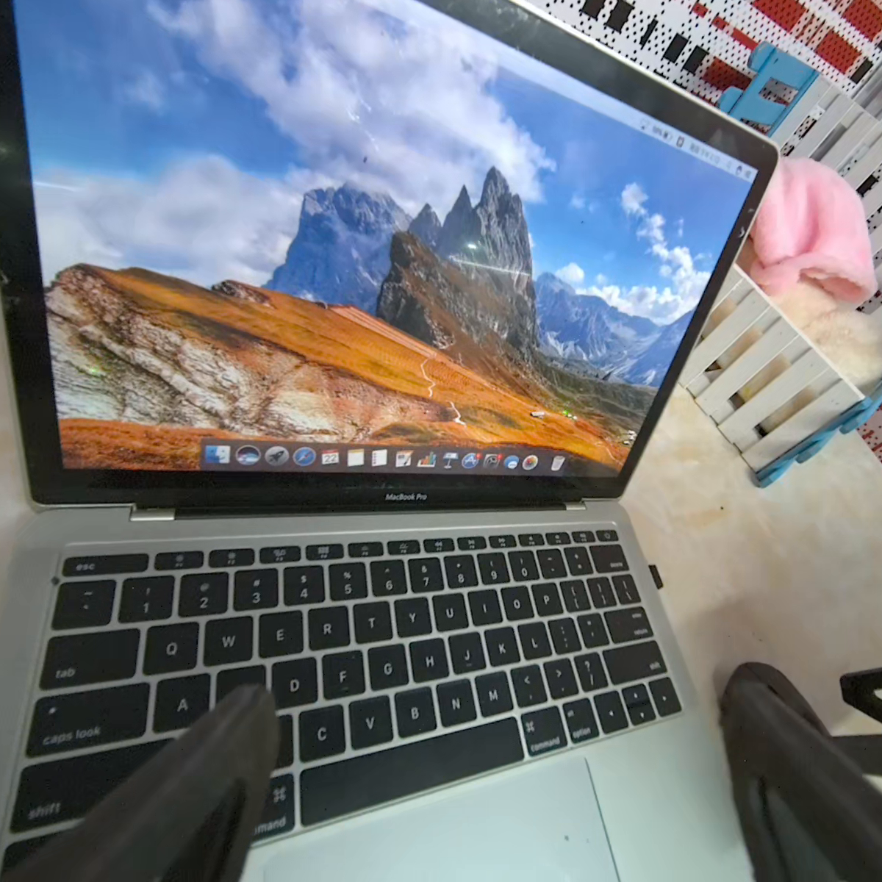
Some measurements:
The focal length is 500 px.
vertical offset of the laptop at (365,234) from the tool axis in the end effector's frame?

Go 0.067 m up.

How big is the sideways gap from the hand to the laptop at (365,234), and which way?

Close to 0.048 m to the left.

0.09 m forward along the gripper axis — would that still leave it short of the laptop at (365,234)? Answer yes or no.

Yes

